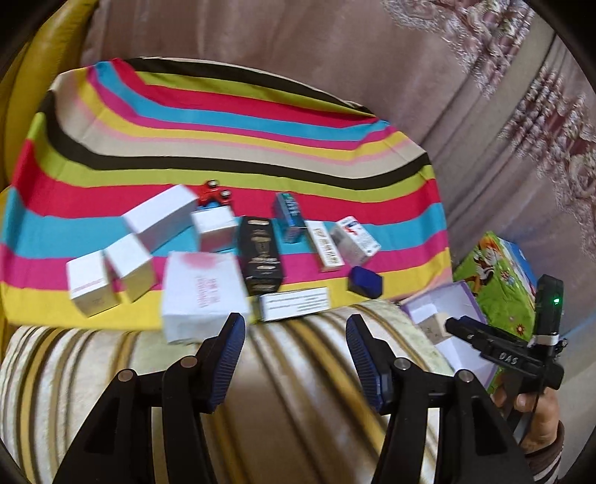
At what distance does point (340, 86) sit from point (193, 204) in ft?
2.12

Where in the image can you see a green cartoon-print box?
(495, 272)

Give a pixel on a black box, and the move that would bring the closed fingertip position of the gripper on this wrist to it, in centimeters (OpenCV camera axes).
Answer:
[261, 255], offset (-3.3, -3.7, 9.8)

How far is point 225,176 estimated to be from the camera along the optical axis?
0.35 metres

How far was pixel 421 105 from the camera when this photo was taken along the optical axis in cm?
51.4

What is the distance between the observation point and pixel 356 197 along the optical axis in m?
0.47

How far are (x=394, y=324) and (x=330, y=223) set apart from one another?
8.09 inches

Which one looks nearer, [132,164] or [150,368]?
[150,368]

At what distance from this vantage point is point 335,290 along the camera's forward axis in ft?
0.96

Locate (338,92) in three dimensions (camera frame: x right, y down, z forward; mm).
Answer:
(143, -534, 594)

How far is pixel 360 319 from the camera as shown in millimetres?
106

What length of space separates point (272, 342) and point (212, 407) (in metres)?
0.12

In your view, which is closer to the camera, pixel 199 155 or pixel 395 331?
pixel 395 331

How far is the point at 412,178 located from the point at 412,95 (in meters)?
0.32

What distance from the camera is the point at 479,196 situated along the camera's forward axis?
2.658 ft

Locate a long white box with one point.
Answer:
(296, 303)

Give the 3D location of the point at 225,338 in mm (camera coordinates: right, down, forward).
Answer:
(-29, 35, 91)

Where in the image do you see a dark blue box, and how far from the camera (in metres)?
(365,281), 0.291 metres

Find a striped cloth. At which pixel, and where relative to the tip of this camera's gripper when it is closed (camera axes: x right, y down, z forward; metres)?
(224,123), offset (-0.171, -0.362, 0.343)

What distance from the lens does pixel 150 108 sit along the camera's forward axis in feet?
1.25

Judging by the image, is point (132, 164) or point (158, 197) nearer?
point (158, 197)

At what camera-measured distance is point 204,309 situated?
14.9 centimetres
